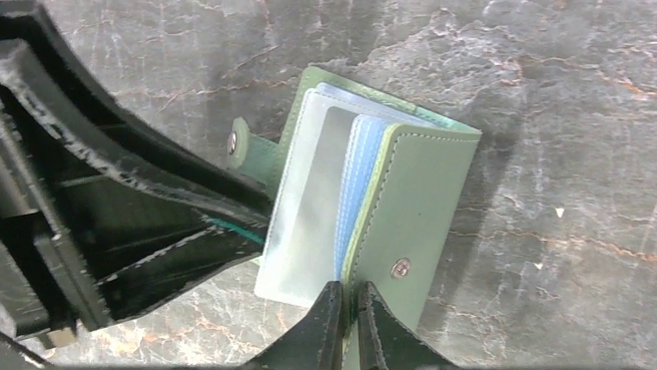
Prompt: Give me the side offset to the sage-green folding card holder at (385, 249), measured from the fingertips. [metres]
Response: Right by 0.012 m

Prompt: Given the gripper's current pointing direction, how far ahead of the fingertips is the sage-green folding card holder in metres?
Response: 0.009 m

